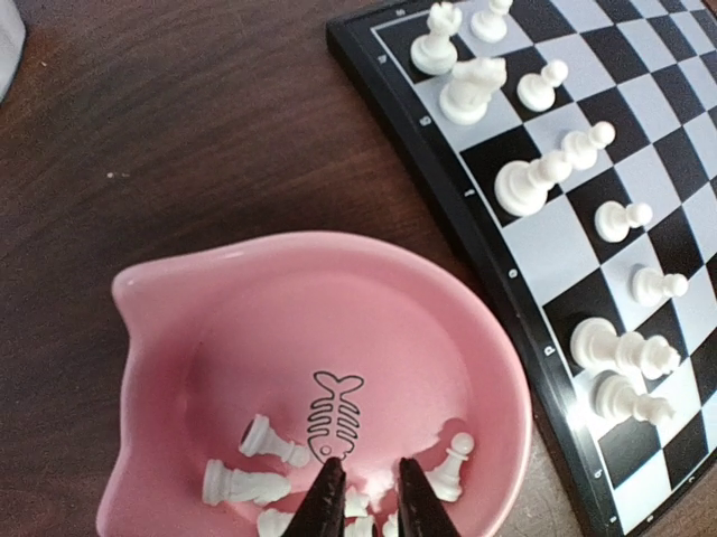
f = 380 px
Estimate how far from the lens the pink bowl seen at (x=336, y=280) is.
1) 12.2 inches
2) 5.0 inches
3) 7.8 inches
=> 2
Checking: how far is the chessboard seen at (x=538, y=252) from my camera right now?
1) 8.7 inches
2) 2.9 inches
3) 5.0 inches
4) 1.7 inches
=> 3
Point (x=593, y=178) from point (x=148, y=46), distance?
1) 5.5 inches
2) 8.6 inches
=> 2
